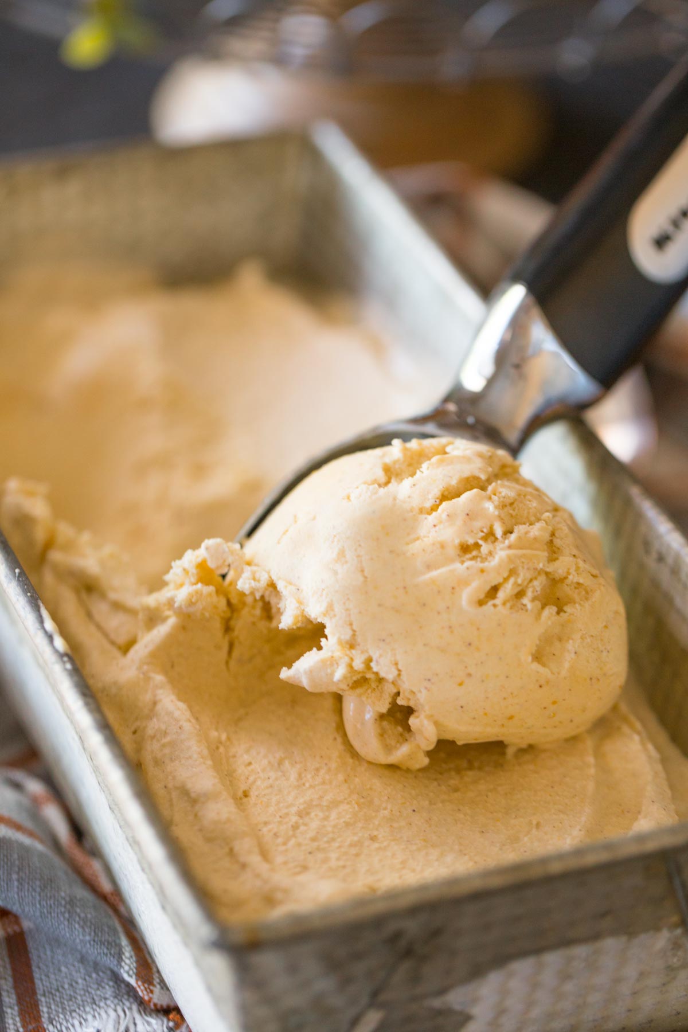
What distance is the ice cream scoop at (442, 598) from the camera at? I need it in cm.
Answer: That's 24.7 cm.
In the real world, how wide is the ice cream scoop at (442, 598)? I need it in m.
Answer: Maybe 0.060 m.
